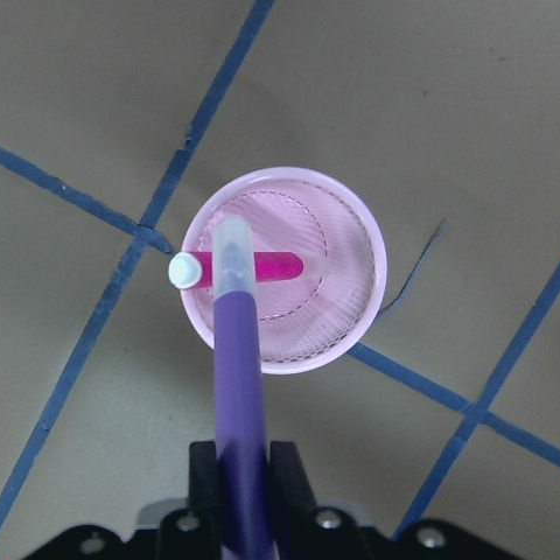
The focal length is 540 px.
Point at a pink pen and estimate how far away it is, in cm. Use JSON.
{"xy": [190, 267], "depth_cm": 20.6}
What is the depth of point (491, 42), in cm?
30.0
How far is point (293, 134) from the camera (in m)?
0.308
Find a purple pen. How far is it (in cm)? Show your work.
Pixel: (239, 407)
Endpoints: (215, 390), (260, 387)
Size in the image = √((260 - 215)² + (390 - 387)²) = 45 px
Actual size ≈ 1.4 cm
Depth = focal length × actual size / size in the image = 540 × 1.4 / 45 = 16.8 cm
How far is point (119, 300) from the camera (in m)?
0.323
